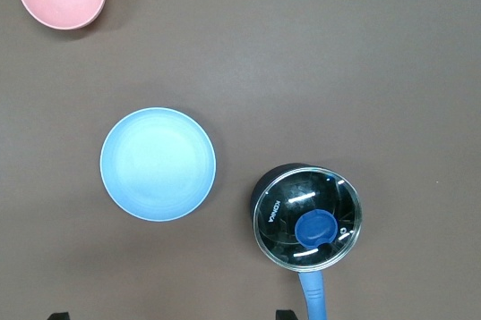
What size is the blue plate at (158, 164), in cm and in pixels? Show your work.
Physical size ≈ 20.0 cm
Edges: (99, 164), (216, 164)
Size in the image = 216 - 99 = 117 px
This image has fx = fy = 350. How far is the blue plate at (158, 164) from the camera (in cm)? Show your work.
Distance from the camera = focal length × physical size / size in the image = 350 × 20.0 / 117 = 59.8 cm
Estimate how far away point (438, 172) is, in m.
0.604
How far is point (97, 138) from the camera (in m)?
0.613
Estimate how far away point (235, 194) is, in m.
0.626
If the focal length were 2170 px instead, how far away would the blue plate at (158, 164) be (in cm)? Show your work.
Distance from the camera = focal length × physical size / size in the image = 2170 × 20.0 / 117 = 370.9 cm
